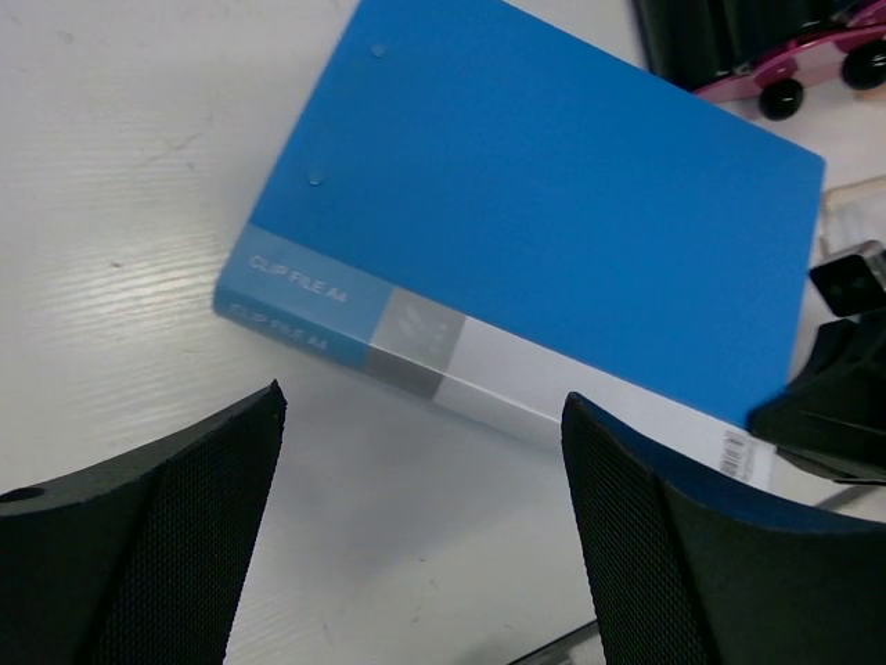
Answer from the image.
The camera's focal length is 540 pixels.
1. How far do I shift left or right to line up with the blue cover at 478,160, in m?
0.02 m right
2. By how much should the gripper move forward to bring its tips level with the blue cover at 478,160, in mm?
174 mm
